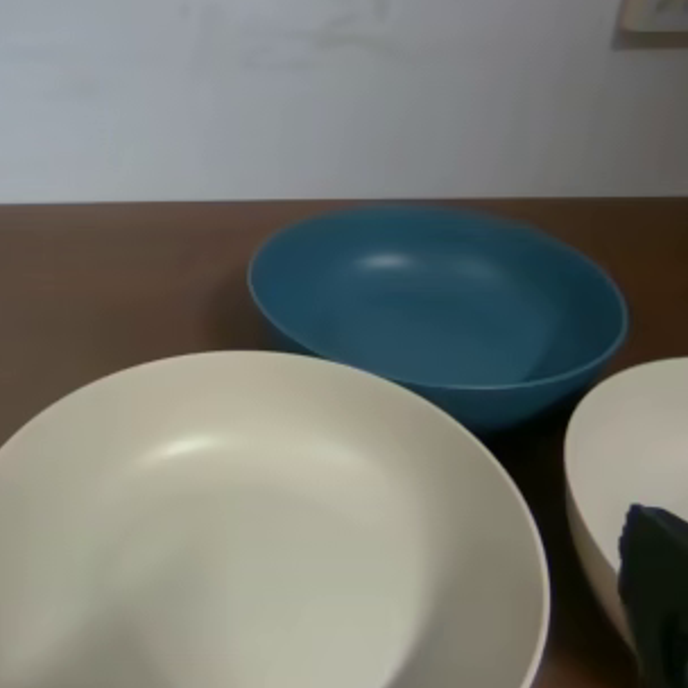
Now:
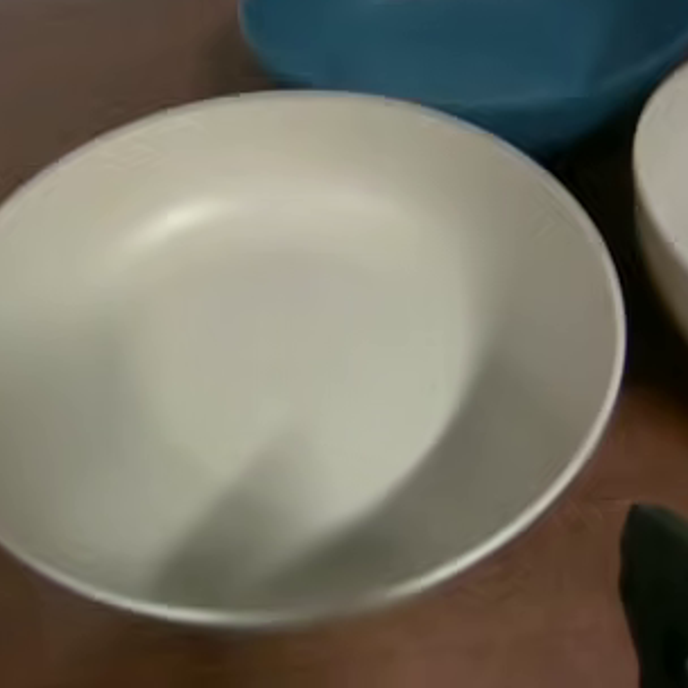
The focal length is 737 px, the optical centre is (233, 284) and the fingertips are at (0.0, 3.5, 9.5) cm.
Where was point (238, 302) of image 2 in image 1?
[225, 529]
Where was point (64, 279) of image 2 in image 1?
[76, 484]
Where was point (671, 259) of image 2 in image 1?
[586, 538]
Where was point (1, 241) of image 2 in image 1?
[28, 445]
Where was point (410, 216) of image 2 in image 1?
[380, 473]
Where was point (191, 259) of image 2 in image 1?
[187, 483]
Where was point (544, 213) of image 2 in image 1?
[489, 485]
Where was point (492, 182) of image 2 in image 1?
[448, 453]
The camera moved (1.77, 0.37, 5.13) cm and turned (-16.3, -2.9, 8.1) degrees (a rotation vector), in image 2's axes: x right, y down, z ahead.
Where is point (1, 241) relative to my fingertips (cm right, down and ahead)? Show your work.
In image 1: (28, 445)
Lens distortion: small
Corrected for the turn = (28, 445) rotated by (16.3, 2.9, -8.1) degrees = (82, 256)
Disparity in x = 82 - 1 = 81 px
Pixels from centre = 82 - 233 = -151 px
Depth = (focal length × move right - pixels from centre × move ahead) / disparity = (737 × 1.77 - (-151) × 5.13) / 81 = (1304.49 - (-774.63)) / 81 = 2079.12 / 81 = 25.7 cm
Right of the camera = (x - centre x) × depth / focal length = (1 - 233) × 25.7 / 737 = -8.1 cm
Down from the camera = (y - centre y) × depth / focal length = (241 - 284) × 25.7 / 737 = -1.5 cm
From the fingertips = (right, down, depth) - fingertips = (-8.1, -1.5, 25.7) - (0.0, 3.5, 9.5) = (-8.1, -5.0, 16.2) cm
Would closing now pinch that exact spot? no
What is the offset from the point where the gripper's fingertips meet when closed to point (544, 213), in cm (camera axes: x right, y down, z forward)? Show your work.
In image 1: (489, 485)
Lens distortion: small, but the point shifts too little to triangulate reliably
Depth ≈ 23.1 cm
Right of the camera = (x - centre x) × depth / focal length = (544 - 233) × 23.1 / 737 = 9.7 cm
Down from the camera = (y - centre y) × depth / focal length = (213 - 284) × 23.1 / 737 = -2.2 cm
From the fingertips = (right, down, depth) - fingertips = (9.7, -2.2, 23.1) - (0.0, 3.5, 9.5) = (9.7, -5.7, 13.6) cm
Would closing now pinch that exact spot? no
